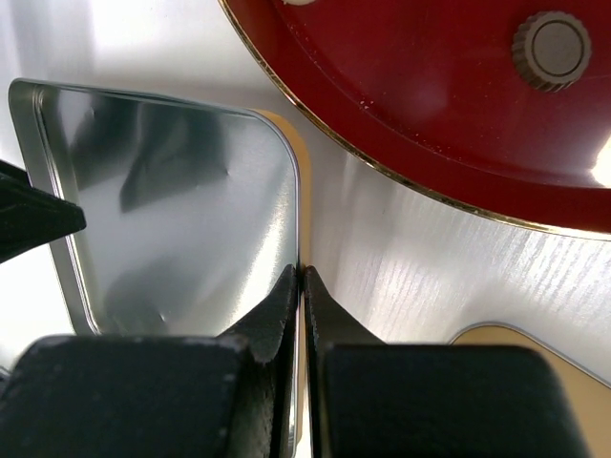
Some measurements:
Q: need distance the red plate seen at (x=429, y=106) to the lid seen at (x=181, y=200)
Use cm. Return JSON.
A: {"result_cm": 11.6}
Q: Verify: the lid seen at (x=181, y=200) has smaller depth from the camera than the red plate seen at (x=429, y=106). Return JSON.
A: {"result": false}
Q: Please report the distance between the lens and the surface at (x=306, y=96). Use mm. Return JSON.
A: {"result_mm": 139}
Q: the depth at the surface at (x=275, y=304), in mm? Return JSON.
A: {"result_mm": 100}
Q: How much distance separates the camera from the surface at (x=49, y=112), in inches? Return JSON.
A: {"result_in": 7.1}
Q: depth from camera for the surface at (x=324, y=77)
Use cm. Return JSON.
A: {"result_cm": 15.1}
